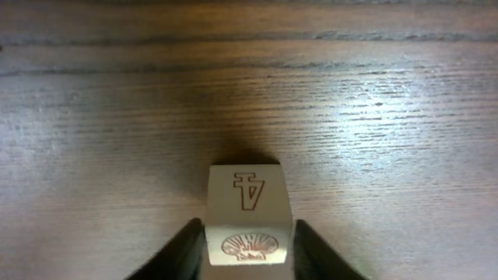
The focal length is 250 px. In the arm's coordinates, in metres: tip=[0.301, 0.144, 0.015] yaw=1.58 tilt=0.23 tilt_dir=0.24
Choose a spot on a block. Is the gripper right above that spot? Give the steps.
Block: pixel (250, 214)
Going straight down, the gripper lands at: (246, 231)
Gap right in the picture ≈ 0.002 m
Gap up in the picture ≈ 0.012 m
Picture right, in the arm's axes = (cos(yaw), sin(yaw)) = (cos(1.58), sin(1.58)) = (-0.009, 1.000)
Picture up, in the arm's axes = (-sin(yaw), cos(yaw)) = (-1.000, -0.009)
Move = gap right × picture right + gap up × picture up = 0.002 × (-0.009, 1.000) + 0.012 × (-1.000, -0.009) = (-0.012, 0.002) m
New position = tip + move = (0.301, 0.144) + (-0.012, 0.002) = (0.289, 0.146) m
Distance to move = √((-0.012)² + 0.002²) = 0.012 m
Lined up (within 0.02 m)? 0.012 < 0.02, so yes
